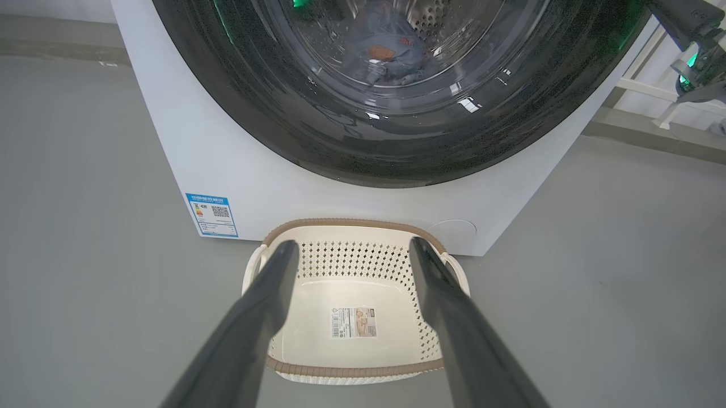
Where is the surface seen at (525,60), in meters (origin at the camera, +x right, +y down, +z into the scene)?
(0.180, -0.151, 0.298)

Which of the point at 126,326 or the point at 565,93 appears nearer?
the point at 565,93

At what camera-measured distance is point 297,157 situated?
34.7 cm

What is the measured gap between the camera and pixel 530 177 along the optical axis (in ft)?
1.41

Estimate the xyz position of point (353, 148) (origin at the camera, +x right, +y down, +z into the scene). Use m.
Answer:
(-0.010, -0.062, 0.345)

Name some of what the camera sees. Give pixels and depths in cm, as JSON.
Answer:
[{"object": "washing machine", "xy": [227, 170], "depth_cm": 39.5}, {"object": "door", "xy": [397, 153], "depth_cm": 34.9}, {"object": "clothes", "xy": [385, 51], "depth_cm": 39.5}]

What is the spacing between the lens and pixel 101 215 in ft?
1.68

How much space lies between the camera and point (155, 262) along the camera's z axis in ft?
1.55

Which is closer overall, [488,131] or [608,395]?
[488,131]

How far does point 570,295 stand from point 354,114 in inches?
22.92

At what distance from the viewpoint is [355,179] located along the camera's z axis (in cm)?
37.5

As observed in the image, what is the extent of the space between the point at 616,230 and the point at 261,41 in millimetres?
967

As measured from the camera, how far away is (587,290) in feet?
1.91

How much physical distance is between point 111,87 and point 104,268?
629mm

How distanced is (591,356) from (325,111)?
61.1 cm

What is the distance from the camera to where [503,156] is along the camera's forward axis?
355mm

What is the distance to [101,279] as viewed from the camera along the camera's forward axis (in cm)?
43.6

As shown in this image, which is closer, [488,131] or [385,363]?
[488,131]
